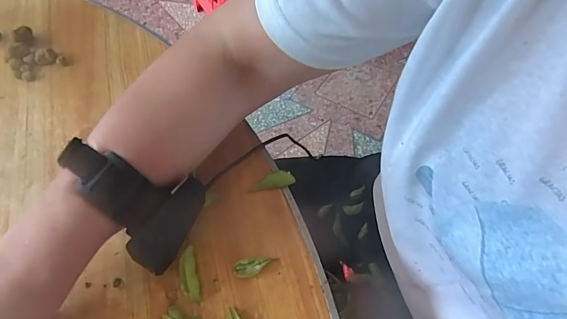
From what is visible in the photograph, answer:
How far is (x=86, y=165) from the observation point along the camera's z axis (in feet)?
0.868

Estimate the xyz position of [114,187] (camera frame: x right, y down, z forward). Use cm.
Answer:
(-11.5, 1.9, 26.5)

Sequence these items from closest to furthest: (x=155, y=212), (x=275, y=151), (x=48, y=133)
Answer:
(x=155, y=212), (x=48, y=133), (x=275, y=151)

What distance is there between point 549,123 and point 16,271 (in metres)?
0.316

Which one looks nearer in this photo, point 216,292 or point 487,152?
point 487,152

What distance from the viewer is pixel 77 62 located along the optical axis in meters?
0.434

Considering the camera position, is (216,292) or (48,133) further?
(48,133)

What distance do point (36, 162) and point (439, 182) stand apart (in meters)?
0.352

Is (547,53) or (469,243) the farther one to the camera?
(469,243)

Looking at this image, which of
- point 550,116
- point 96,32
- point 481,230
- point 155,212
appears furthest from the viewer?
point 96,32

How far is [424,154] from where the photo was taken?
268mm

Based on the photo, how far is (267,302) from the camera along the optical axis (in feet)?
0.969

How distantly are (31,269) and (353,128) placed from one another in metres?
1.076

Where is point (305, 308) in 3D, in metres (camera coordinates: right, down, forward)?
(0.016, 0.111, 0.290)

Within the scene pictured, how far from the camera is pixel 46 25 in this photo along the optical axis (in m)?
0.464

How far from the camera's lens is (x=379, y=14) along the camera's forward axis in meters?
0.243

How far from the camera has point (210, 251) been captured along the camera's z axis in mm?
316

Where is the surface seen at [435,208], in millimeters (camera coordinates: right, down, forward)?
(108, 35, 277)

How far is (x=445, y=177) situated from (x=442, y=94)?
0.062m

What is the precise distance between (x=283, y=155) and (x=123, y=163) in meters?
0.946

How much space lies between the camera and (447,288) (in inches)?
12.50

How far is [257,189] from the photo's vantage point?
343 mm

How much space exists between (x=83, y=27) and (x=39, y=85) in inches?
3.77
